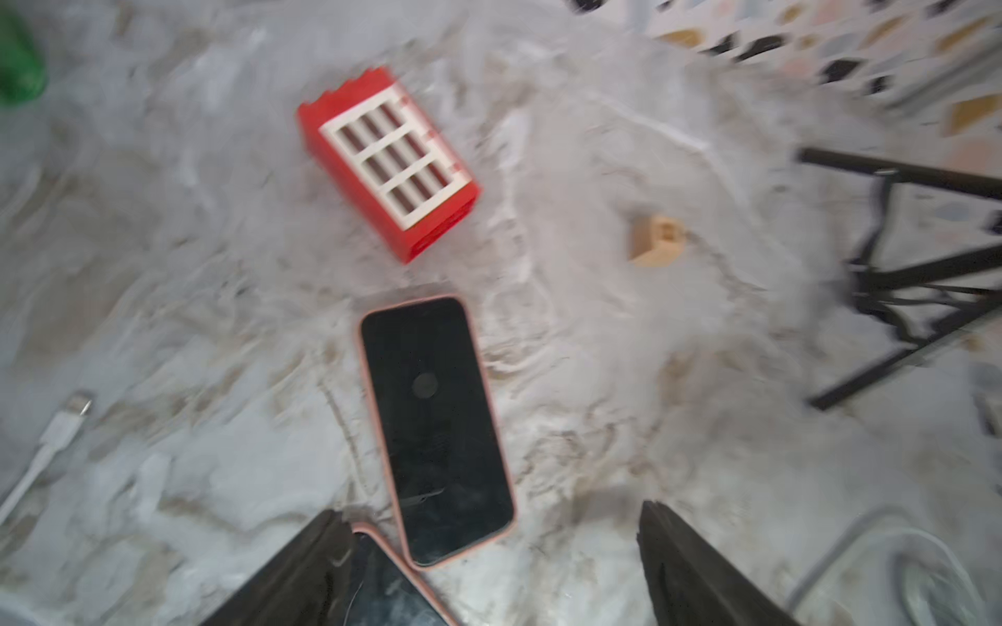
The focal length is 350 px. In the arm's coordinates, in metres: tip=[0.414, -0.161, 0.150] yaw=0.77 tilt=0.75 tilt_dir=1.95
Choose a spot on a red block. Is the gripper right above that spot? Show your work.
Red block: pixel (394, 166)
Where the gripper would land: (423, 460)
Gap right in the image ≈ -0.028 m
Gap up in the image ≈ 0.161 m
Image right, in the arm's axes = (cos(yaw), sin(yaw)) = (cos(0.77), sin(0.77)) = (0.718, 0.696)
Image up, in the arm's axes = (-sin(yaw), cos(yaw)) = (-0.696, 0.718)
Move = gap right × image right + gap up × image up = -0.028 × (0.718, 0.696) + 0.161 × (-0.696, 0.718) = (-0.132, 0.096) m
Goal = tip + move = (0.414, -0.161) + (-0.132, 0.096) = (0.282, -0.065) m
Distance to move = √((-0.132)² + 0.096²) = 0.163 m
Lined up (within 0.02 m)? 0.163 ≥ 0.02, so no
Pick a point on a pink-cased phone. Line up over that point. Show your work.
Pink-cased phone: pixel (370, 394)
Where the gripper would land: (423, 460)
Gap right in the image ≈ -0.032 m
Gap up in the image ≈ 0.036 m
Image right, in the arm's axes = (cos(yaw), sin(yaw)) = (cos(0.77), sin(0.77)) = (0.718, 0.696)
Image up, in the arm's axes = (-sin(yaw), cos(yaw)) = (-0.696, 0.718)
Move = gap right × image right + gap up × image up = -0.032 × (0.718, 0.696) + 0.036 × (-0.696, 0.718) = (-0.048, 0.004) m
Goal = tip + move = (0.414, -0.161) + (-0.048, 0.004) = (0.366, -0.157) m
Distance to move = √((-0.048)² + 0.004²) = 0.048 m
Lined up already (within 0.02 m)? 0.048 ≥ 0.02, so no
